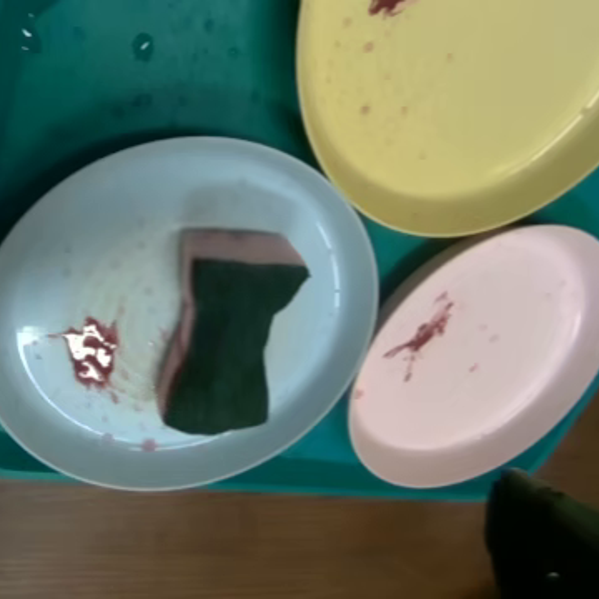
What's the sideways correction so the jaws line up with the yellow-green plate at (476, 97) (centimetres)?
Right: 11.1 cm.
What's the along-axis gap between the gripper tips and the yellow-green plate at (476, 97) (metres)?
About 0.192 m.
